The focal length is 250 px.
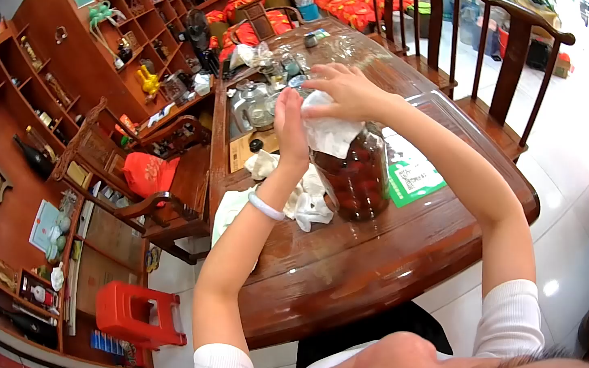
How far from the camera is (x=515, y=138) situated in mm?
711

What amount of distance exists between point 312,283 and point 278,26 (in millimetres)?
2237

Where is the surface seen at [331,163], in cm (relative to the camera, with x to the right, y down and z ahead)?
(6.6, -3.7, 44.2)

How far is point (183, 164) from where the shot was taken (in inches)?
53.56

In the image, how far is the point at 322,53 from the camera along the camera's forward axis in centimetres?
104.9

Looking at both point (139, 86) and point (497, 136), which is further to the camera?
point (139, 86)

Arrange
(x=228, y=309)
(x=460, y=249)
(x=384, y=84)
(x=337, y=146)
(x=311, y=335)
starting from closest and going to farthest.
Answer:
(x=228, y=309)
(x=337, y=146)
(x=460, y=249)
(x=311, y=335)
(x=384, y=84)

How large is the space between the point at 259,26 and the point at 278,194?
2.01 meters

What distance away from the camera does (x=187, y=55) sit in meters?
2.92

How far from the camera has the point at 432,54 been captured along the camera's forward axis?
3.443ft

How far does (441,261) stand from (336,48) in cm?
100.6

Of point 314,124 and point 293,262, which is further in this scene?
point 293,262

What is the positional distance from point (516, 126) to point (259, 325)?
3.909 feet

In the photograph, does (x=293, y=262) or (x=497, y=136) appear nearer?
(x=293, y=262)

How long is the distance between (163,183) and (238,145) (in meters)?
0.66

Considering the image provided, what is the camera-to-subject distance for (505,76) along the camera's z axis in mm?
640

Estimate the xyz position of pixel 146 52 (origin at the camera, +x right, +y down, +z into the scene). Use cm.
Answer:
(-138.9, -119.4, 175.6)

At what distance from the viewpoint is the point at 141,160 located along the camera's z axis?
1.20 m

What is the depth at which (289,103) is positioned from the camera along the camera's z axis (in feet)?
1.07

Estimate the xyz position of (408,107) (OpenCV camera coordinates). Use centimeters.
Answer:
(14.0, -9.6, 27.5)

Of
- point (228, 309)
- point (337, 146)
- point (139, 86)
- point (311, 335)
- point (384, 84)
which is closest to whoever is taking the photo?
point (228, 309)

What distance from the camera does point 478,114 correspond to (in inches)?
34.74

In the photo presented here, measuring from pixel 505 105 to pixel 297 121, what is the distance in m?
0.95
